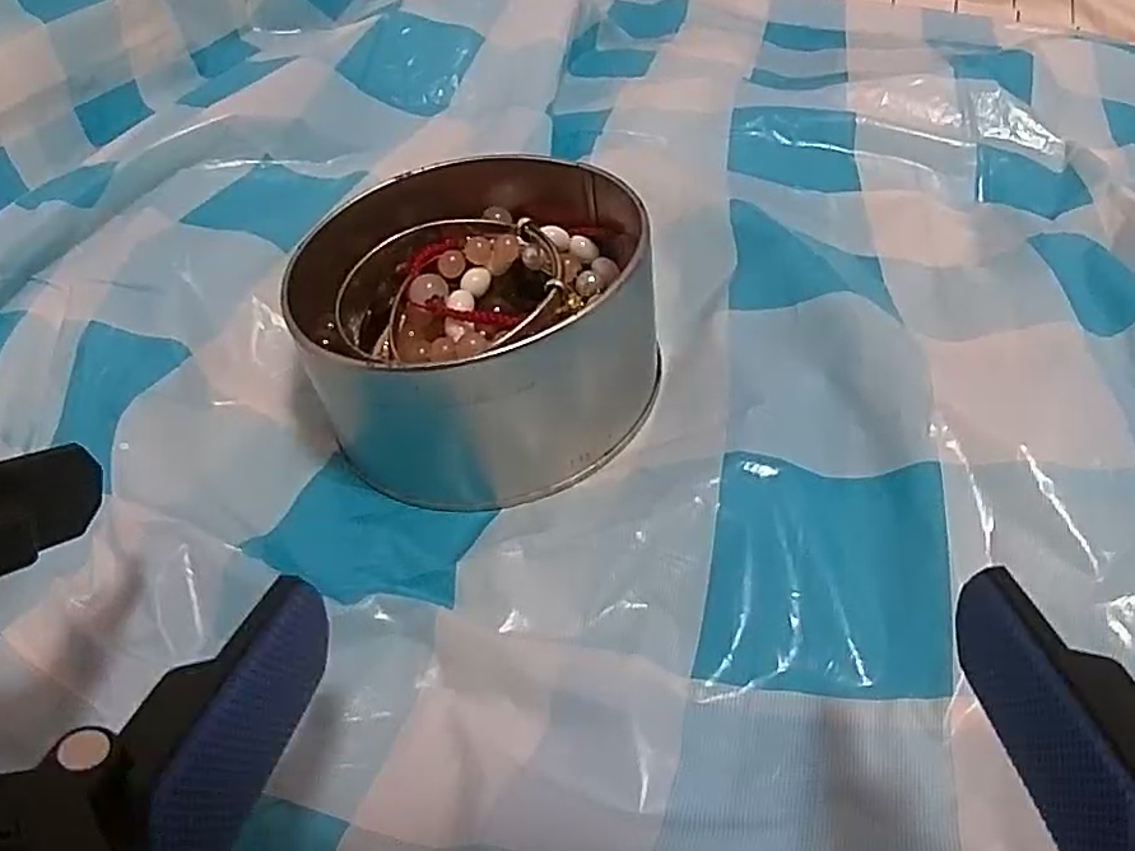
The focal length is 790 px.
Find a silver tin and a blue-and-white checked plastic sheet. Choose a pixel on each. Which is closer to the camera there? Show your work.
Silver tin: at (499, 428), depth ≈ 17.4 cm
Blue-and-white checked plastic sheet: at (641, 837), depth ≈ 11.9 cm
Compare the depths: 11.9 < 17.4
Closer: blue-and-white checked plastic sheet
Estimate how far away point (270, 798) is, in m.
0.12
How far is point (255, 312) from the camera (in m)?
0.23
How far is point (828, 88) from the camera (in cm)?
36.3
